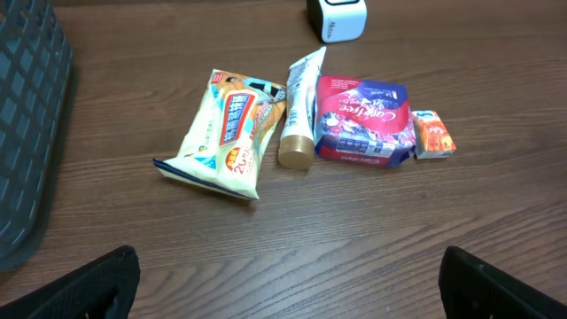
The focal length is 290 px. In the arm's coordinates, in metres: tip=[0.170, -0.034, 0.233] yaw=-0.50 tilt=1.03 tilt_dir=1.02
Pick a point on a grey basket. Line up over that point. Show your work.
Grey basket: at (36, 52)
Spot straight below the gripper: (260, 318)
Offset right in the image ≈ -0.276 m
Offset up in the image ≈ 0.256 m
Image right, in the arm's axes = (cos(yaw), sin(yaw)) = (cos(-0.50), sin(-0.50)) = (0.878, -0.479)
Image up, in the arm's axes = (-sin(yaw), cos(yaw)) = (0.479, 0.878)
Move = offset right × image right + offset up × image up = -0.276 × (0.878, -0.479) + 0.256 × (0.479, 0.878) = (-0.120, 0.357) m
New position = tip + move = (0.170, -0.034) + (-0.120, 0.357) = (0.050, 0.323) m
Distance to move = √((-0.120)² + 0.357²) = 0.377 m
Lined up to begin with (within 0.02 m)? 0.377 ≥ 0.02, so no
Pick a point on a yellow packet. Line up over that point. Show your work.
Yellow packet: at (215, 163)
Spot straight below the gripper: (260, 318)
Offset right in the image ≈ -0.066 m
Offset up in the image ≈ 0.165 m
Image right, in the arm's axes = (cos(yaw), sin(yaw)) = (cos(-0.50), sin(-0.50)) = (0.878, -0.479)
Image up, in the arm's axes = (-sin(yaw), cos(yaw)) = (0.479, 0.878)
Move = offset right × image right + offset up × image up = -0.066 × (0.878, -0.479) + 0.165 × (0.479, 0.878) = (0.021, 0.176) m
New position = tip + move = (0.170, -0.034) + (0.021, 0.176) = (0.191, 0.142) m
Distance to move = √(0.021² + 0.176²) = 0.177 m
Lined up to begin with (within 0.02 m)? 0.177 ≥ 0.02, so no
